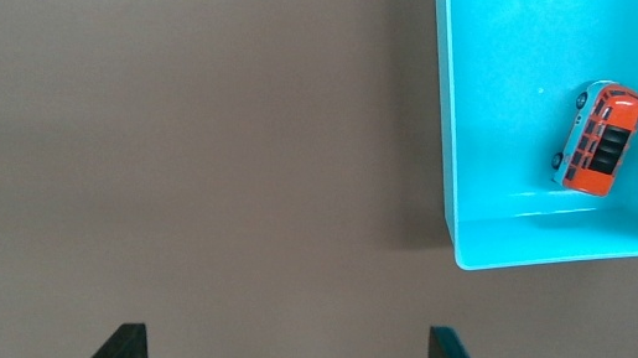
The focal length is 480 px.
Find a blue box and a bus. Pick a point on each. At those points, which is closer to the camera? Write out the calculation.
Blue box: at (451, 112), depth ≈ 45.3 cm
Bus: at (596, 140), depth ≈ 50.3 cm
Depths: 45.3 < 50.3
Answer: blue box
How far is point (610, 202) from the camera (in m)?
0.573
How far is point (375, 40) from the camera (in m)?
0.531
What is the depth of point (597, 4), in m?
0.513
